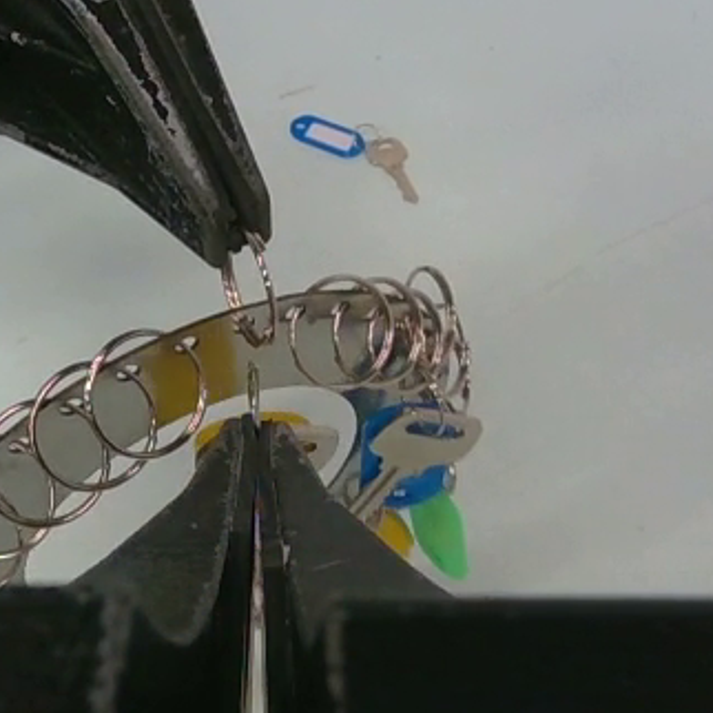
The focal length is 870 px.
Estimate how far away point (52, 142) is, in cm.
16.7
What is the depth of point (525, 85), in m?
0.58
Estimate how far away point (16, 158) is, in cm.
52.5
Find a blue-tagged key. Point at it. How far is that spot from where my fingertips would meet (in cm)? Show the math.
Where the fingertips would meet: pixel (257, 440), depth ~ 14.9 cm
Blue-tagged key: pixel (335, 138), depth ~ 54.1 cm
Forward = object depth - fingertip depth = 54.1 - 14.9 = 39.2 cm
Right of the fingertips ~ 4.6 cm
Down from the fingertips ~ -14.4 cm
Straight-line distance = sqrt(forward**2 + right**2 + down**2) = sqrt(39.2**2 + 4.6**2 + (-14.4)**2) = 42.0 cm
